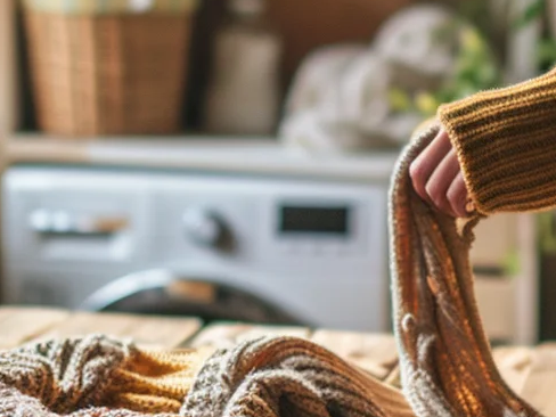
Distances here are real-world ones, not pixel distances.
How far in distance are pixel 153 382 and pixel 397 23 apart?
64.1 inches

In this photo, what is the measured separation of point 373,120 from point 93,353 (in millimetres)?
1432

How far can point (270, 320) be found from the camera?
261 centimetres

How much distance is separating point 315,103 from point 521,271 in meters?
0.50

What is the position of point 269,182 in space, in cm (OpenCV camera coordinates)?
(-2, -5, 259)

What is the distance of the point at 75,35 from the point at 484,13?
2.66 feet

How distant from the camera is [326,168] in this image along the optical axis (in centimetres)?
256

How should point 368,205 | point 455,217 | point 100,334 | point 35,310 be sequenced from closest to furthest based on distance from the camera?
point 455,217, point 100,334, point 35,310, point 368,205

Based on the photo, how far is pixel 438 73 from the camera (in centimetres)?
267

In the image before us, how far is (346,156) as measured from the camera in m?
2.61

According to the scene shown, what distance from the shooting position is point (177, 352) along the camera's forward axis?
1.35 meters

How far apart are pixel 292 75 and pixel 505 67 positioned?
18.0 inches

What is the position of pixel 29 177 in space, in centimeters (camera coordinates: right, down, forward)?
(-46, -6, 270)

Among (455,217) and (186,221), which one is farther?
(186,221)

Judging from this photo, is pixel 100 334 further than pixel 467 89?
No

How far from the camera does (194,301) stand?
8.50 ft

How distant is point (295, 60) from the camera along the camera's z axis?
9.95 ft

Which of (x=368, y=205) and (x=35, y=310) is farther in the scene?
(x=368, y=205)

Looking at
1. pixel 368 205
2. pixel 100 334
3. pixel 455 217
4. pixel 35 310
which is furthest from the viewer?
pixel 368 205

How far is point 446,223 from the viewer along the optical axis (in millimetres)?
1164

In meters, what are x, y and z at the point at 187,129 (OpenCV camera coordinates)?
(-0.18, -0.16, 2.94)

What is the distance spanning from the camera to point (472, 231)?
1.18 metres

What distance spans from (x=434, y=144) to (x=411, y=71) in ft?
5.48
